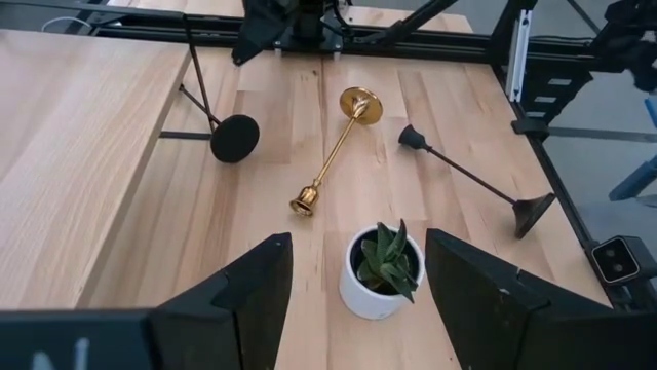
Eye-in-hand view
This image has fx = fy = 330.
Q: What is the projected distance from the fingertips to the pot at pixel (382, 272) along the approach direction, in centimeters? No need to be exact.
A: 16 cm
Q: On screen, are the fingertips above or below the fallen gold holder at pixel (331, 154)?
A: below
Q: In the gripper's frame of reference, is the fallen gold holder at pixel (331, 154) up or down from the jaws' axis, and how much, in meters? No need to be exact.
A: down by 0.06 m
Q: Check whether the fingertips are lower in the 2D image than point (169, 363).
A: no
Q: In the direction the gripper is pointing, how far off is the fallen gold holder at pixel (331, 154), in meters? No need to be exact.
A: 0.35 m
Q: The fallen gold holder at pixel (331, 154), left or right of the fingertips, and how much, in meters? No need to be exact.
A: left by 0.01 m
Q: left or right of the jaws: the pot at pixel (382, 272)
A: right
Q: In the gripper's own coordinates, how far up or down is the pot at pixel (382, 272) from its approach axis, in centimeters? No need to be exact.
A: down by 12 cm
